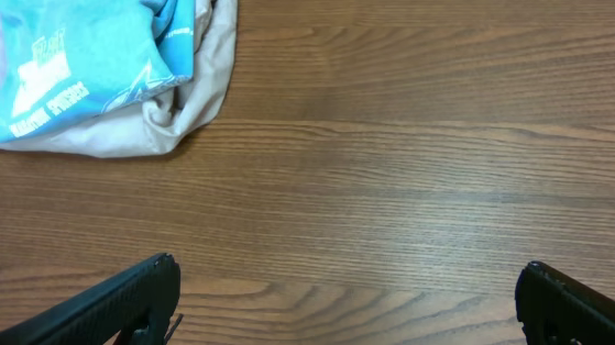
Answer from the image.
Prompt: What is the forward (approach-axis) distance from the jaw tips to the T-shirt seen at (x=87, y=48)?
[a] 16 in
[b] 9 in
Response: b

Prompt: Determine the left-right offset of the T-shirt seen at (x=87, y=48) from the fingertips.
[a] right by 9 in
[b] left by 9 in
Response: b

